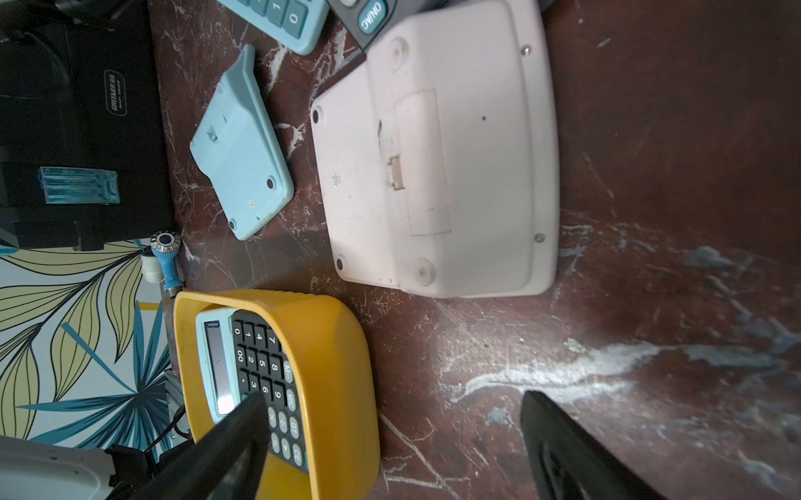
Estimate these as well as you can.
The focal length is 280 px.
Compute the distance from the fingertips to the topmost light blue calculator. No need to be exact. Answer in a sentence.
The topmost light blue calculator lies roughly 24 cm from the fingertips.
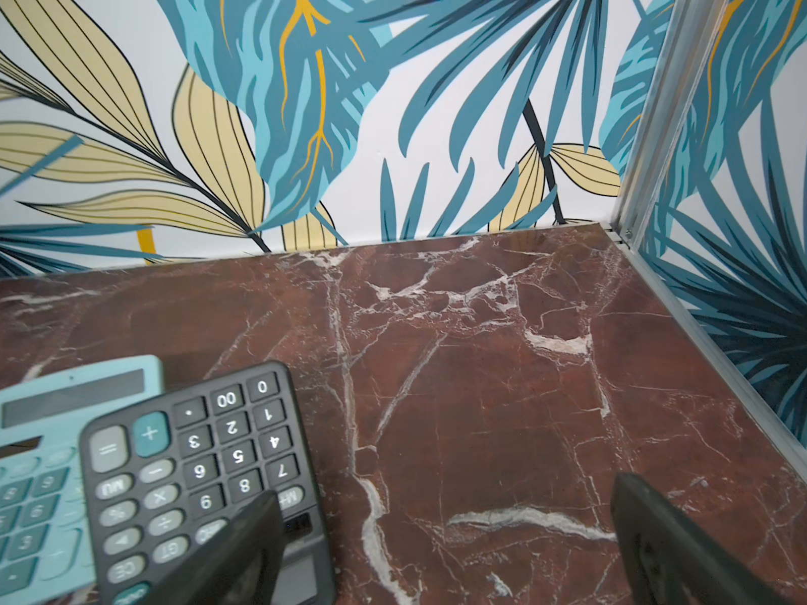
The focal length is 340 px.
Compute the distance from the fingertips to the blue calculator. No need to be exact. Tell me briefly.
The blue calculator lies roughly 30 cm from the fingertips.
